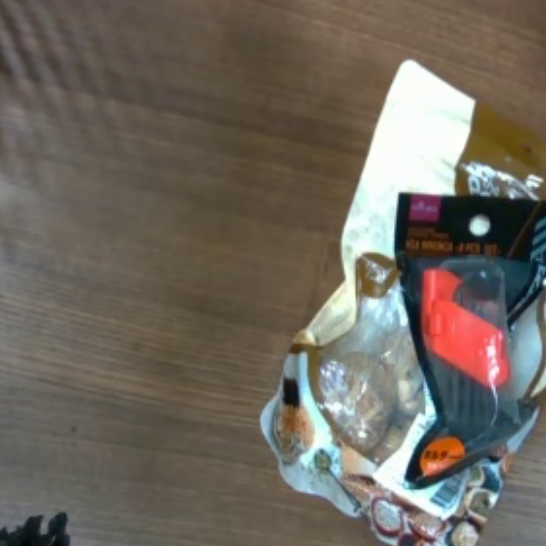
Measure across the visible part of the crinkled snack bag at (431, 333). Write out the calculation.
Actual span ~ 21.4 cm
Edge pixels: (355, 516), (518, 125)
Span in the image = sqrt((518 - 355)**2 + (516 - 125)**2) = 424 px
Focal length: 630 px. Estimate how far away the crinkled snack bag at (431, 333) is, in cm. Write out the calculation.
Distance = focal length * actual span / span in the image = 630 * 21.4 / 424 = 31.8 cm
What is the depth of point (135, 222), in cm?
30.0
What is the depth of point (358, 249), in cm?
30.9
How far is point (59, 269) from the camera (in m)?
0.29
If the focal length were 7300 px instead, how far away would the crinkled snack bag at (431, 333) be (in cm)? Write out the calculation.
Distance = focal length * actual span / span in the image = 7300 * 21.4 / 424 = 368.4 cm
